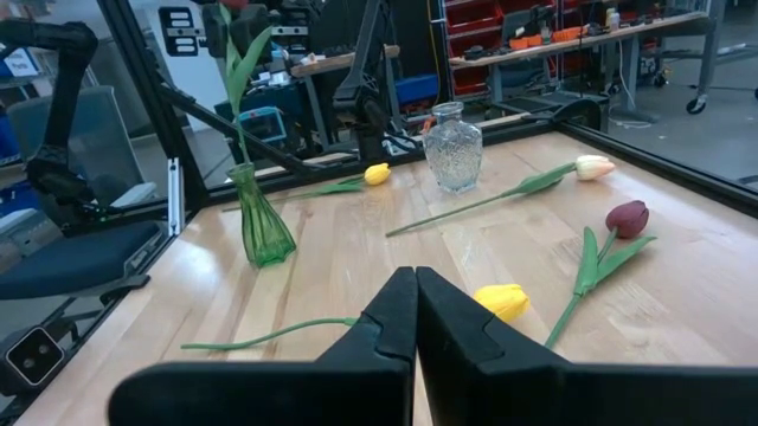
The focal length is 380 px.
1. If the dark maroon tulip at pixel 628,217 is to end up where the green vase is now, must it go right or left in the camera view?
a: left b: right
a
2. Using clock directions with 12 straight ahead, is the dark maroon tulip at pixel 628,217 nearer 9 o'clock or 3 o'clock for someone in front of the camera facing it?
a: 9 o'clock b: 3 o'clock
a
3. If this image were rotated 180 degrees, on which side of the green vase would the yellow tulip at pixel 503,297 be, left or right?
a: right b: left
b
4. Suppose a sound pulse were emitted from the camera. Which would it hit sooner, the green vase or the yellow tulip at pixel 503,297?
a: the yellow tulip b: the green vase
a
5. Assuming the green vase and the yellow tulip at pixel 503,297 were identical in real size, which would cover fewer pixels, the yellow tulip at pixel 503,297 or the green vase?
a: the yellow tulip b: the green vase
b
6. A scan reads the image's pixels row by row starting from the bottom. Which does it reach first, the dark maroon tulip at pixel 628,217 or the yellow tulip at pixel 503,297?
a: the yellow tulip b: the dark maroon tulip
a
